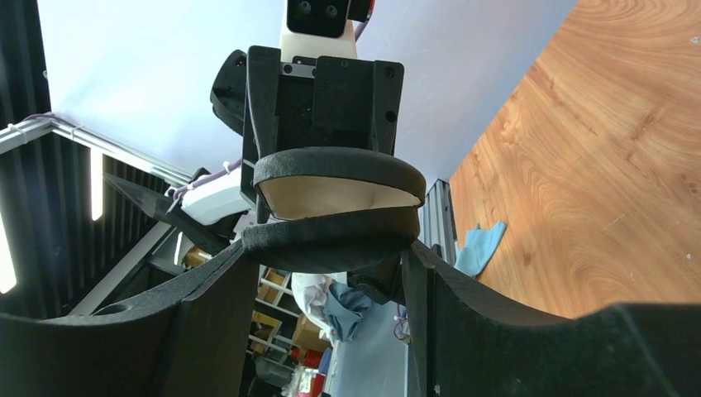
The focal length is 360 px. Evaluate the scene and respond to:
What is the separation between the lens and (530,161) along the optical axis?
1.566ft

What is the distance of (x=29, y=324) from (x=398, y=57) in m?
0.705

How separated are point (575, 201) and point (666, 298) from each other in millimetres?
139

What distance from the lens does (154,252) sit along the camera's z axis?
4315 millimetres

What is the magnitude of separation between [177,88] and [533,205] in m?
0.745

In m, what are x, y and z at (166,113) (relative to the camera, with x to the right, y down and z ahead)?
(-0.423, -0.194, 0.828)

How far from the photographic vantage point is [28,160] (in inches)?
99.63

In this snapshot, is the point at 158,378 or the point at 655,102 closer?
the point at 158,378

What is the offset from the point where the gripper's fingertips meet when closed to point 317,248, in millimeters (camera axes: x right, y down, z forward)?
(-3, -4, -40)

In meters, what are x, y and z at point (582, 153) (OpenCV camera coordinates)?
(0.257, -0.047, 0.385)

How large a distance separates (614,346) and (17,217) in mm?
3609

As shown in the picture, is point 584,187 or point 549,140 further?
point 549,140

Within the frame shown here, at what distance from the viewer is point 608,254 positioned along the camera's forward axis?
0.980 feet

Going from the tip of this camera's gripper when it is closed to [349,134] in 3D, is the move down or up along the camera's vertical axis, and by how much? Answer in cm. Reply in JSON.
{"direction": "up", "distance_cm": 6.5}

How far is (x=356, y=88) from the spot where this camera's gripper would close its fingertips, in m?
0.142

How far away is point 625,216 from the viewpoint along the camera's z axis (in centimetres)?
29.9

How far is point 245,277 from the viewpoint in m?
0.112

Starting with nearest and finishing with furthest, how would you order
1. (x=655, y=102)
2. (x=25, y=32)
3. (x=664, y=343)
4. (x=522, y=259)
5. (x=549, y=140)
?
(x=664, y=343), (x=655, y=102), (x=522, y=259), (x=549, y=140), (x=25, y=32)

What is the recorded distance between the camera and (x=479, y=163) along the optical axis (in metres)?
0.632

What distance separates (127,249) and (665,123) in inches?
197.61

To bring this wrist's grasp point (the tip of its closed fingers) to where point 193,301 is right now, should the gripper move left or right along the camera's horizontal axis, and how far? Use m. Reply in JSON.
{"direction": "left", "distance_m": 0.028}

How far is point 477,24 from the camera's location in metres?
0.618

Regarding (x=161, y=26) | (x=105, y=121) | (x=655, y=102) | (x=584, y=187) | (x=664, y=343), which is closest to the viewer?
(x=664, y=343)

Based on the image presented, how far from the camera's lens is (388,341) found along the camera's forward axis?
2.199 ft

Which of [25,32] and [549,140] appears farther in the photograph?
[25,32]

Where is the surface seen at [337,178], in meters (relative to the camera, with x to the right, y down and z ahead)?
(-0.003, -0.006, 0.112)

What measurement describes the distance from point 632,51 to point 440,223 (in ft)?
1.276
